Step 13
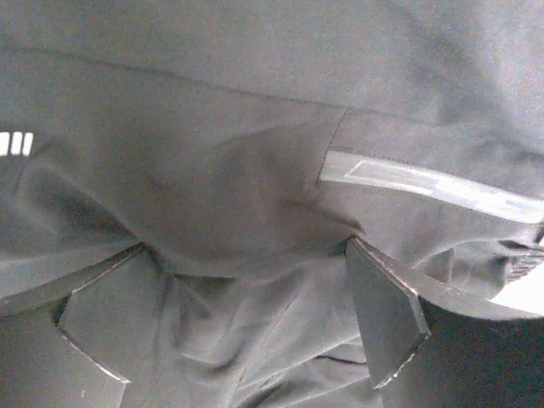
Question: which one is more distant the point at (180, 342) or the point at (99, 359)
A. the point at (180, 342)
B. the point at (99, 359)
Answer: A

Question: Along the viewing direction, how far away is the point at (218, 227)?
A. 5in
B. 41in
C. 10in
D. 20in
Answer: A

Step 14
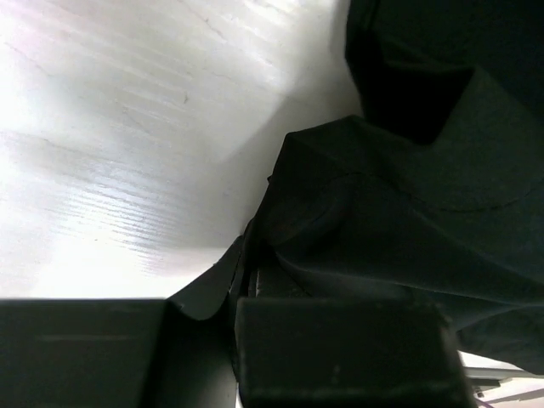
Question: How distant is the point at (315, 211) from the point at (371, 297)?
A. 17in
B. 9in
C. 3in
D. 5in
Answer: C

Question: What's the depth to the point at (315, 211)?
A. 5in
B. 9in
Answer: A

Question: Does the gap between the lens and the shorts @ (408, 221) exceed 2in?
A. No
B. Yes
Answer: B

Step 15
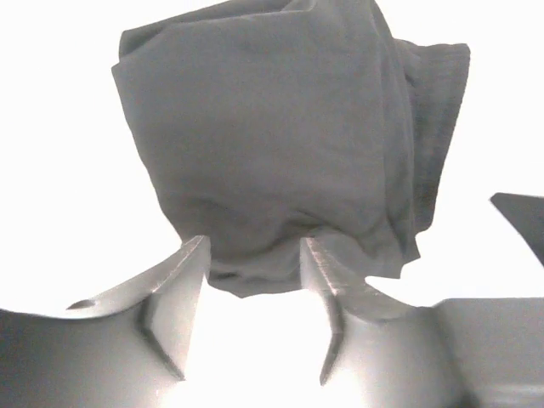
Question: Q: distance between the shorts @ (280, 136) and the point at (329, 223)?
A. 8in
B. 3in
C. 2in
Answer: B

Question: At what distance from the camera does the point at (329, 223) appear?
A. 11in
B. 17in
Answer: A

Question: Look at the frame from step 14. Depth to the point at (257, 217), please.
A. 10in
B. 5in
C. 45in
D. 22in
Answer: B

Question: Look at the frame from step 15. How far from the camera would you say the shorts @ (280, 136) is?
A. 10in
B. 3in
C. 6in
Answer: A

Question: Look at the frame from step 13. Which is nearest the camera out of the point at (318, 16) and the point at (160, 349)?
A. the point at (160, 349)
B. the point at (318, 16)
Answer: B

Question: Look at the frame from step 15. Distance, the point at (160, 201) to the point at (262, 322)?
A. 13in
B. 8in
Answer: B

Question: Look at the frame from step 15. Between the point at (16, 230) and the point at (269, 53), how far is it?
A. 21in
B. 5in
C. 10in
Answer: C

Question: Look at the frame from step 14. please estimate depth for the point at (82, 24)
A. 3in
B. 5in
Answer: A

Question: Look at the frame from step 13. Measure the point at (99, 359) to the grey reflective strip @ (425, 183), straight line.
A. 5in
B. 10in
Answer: A

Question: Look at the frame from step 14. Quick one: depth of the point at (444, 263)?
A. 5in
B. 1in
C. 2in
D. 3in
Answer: A

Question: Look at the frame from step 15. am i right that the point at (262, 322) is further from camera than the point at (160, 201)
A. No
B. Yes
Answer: B

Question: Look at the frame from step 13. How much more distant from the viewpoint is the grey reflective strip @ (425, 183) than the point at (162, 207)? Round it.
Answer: 1in

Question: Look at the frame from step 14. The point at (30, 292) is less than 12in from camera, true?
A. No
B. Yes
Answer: B

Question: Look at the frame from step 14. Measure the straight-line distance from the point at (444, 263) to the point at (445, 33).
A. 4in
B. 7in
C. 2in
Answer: A

